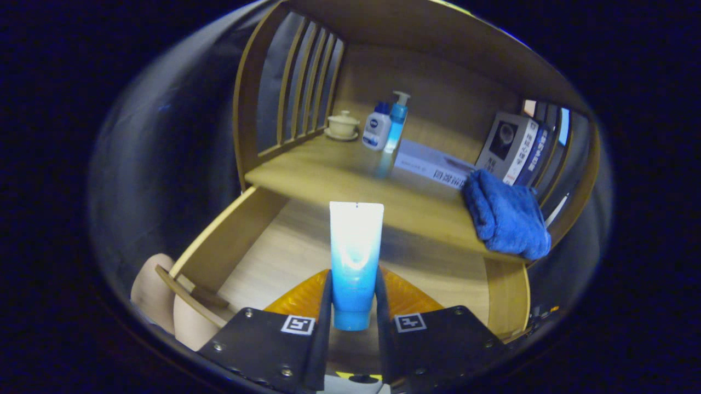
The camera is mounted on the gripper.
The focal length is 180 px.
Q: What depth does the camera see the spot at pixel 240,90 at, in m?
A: 0.143m
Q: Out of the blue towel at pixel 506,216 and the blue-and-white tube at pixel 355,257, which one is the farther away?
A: the blue towel
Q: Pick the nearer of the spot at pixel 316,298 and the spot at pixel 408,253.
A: the spot at pixel 316,298
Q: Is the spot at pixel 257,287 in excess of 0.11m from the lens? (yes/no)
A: yes
